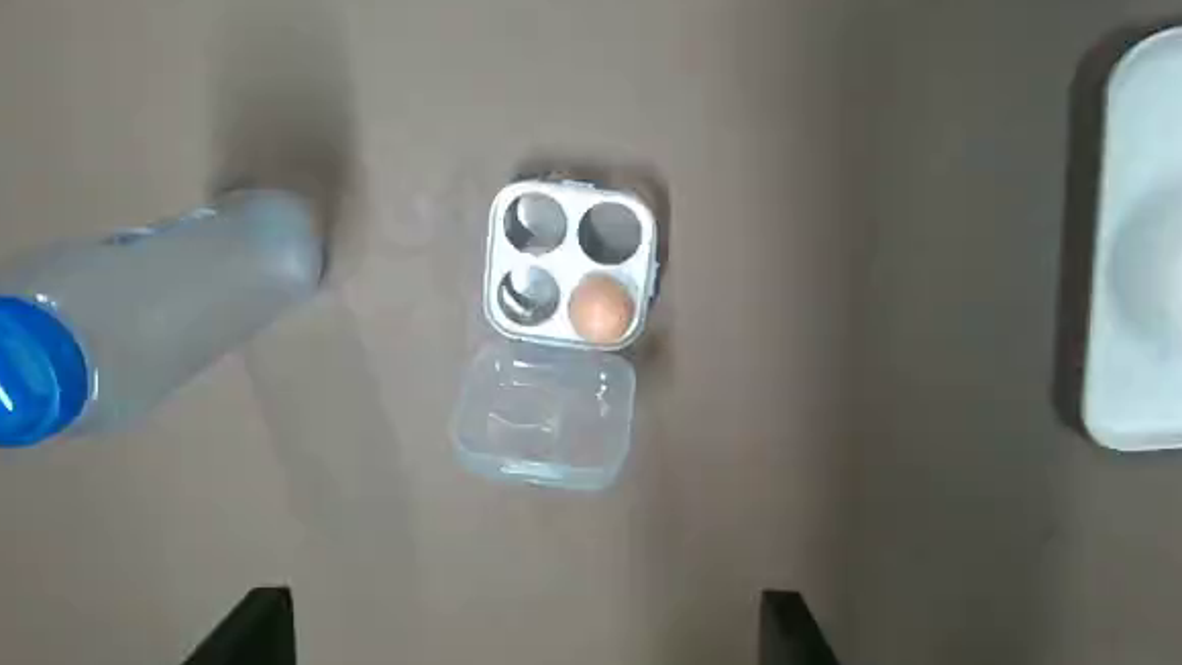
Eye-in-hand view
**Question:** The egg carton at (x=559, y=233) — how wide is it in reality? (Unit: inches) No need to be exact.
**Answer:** 4 in

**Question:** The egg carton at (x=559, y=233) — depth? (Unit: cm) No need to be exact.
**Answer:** 51 cm

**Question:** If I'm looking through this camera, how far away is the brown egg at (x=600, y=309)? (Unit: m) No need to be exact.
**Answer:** 0.49 m

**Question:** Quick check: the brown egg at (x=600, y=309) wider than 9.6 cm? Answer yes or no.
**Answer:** No

